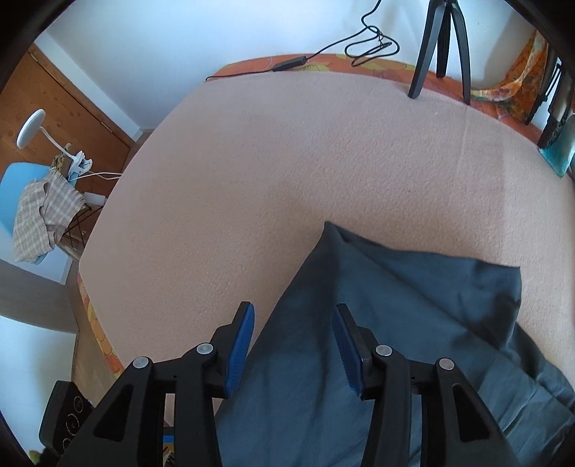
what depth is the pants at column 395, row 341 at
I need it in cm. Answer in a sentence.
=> I'd estimate 12.2 cm.
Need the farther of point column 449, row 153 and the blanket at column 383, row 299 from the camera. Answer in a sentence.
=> That would be point column 449, row 153.
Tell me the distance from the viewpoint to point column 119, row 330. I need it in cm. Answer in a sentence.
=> That's 21.9 cm.
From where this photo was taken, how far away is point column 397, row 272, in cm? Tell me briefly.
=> 14.8 cm from the camera.
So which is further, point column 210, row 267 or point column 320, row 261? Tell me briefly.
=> point column 210, row 267
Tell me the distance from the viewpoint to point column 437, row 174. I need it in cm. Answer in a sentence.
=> It's roughly 17.0 cm from the lens.
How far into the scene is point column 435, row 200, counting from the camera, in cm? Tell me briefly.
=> About 16.4 cm from the camera.
